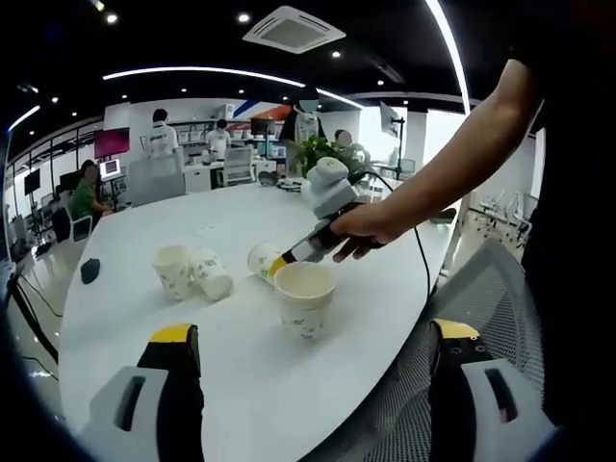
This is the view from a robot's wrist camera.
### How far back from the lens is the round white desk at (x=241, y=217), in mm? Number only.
706

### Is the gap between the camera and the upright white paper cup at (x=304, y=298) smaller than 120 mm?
Nope

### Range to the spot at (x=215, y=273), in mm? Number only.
304

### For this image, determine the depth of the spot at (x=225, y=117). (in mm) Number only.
4576

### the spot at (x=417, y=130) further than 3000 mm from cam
Yep

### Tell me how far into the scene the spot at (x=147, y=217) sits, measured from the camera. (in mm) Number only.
664

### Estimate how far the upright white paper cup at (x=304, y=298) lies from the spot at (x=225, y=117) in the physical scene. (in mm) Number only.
5882

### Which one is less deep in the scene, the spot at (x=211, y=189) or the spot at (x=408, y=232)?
spot at (x=408, y=232)

